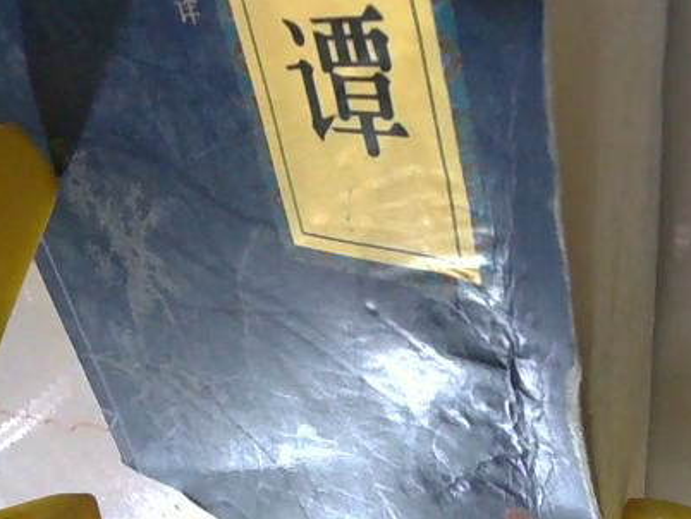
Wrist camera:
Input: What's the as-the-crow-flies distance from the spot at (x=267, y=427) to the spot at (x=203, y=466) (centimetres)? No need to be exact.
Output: ~3 centimetres
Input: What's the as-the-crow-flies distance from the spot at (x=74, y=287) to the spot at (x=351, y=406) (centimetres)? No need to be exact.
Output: ~7 centimetres
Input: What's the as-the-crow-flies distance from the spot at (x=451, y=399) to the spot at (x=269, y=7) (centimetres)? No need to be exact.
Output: ~6 centimetres
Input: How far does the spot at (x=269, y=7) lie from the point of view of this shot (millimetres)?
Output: ~80 millimetres
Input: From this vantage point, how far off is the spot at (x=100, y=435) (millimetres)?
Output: ~198 millimetres
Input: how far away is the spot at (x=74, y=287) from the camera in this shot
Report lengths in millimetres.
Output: ~143 millimetres
